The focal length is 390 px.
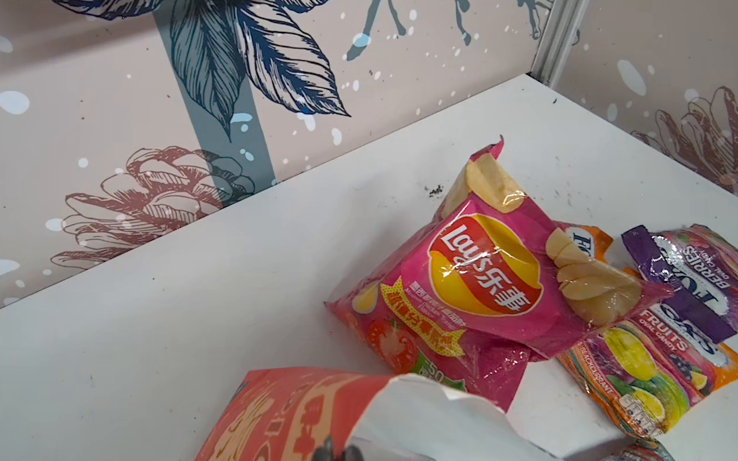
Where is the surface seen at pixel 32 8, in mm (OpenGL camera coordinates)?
(-299, 184, -326)

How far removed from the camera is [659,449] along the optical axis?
356 mm

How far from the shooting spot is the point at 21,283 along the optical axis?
449 millimetres

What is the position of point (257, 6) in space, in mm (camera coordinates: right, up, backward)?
(-129, 238, -443)

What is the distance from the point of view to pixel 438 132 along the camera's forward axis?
2.185 ft

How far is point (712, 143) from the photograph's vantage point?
0.644 m

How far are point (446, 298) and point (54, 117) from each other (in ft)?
1.406

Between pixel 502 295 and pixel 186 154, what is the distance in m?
0.405

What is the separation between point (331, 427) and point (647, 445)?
38.4cm

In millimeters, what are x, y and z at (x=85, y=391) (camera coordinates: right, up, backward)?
(-297, -157, -380)

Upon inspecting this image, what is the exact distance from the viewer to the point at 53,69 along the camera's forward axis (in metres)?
0.359

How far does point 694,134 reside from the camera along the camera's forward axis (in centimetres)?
65.6

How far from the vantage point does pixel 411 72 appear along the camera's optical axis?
0.638 metres

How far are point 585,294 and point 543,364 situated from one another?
117 millimetres

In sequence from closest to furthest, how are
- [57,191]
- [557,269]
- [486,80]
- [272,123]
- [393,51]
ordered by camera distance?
1. [557,269]
2. [57,191]
3. [272,123]
4. [393,51]
5. [486,80]

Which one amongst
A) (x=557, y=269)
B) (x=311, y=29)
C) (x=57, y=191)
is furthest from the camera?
(x=311, y=29)

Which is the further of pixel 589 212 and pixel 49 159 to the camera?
pixel 589 212

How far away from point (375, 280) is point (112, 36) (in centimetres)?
34.8

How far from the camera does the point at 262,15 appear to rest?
1.484 feet

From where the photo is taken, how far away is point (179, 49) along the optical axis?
41.8 cm

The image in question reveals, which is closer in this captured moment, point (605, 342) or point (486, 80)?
point (605, 342)

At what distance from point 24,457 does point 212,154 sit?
364mm

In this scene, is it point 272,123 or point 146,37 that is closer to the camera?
point 146,37
